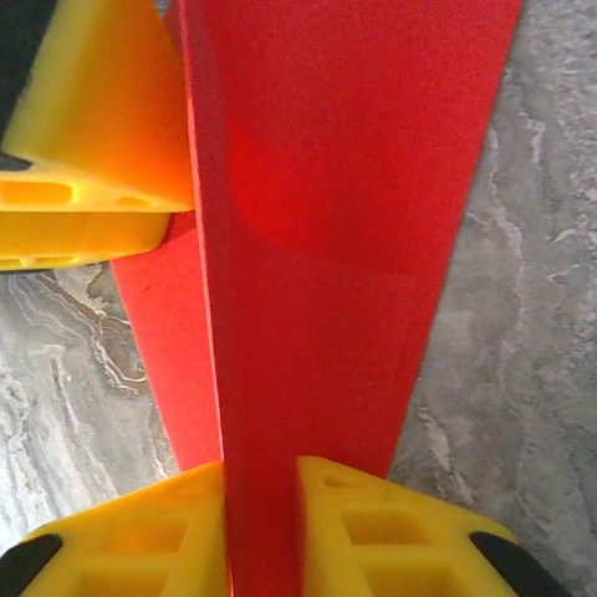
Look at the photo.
Determine the lateral and vertical displacement of the end effector required to align it with the red sheet at (346, 187) in the gripper frame. No need to be exact.
Answer:
Move the gripper 1 inch right and 2 inches up.
Would the hand remain short of the red sheet at (346, 187) following a 0.6 inches forward move along its axis?
Answer:
yes
